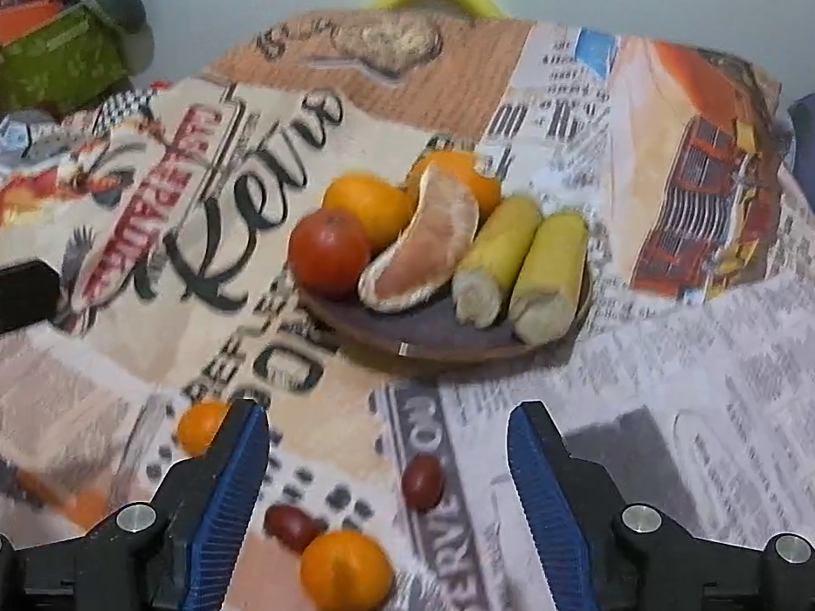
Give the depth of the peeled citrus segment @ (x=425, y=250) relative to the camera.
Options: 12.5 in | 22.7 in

12.5 in

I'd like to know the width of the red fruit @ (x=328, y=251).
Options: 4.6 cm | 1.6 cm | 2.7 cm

4.6 cm

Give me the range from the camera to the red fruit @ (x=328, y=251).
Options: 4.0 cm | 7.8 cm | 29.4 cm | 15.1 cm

29.4 cm

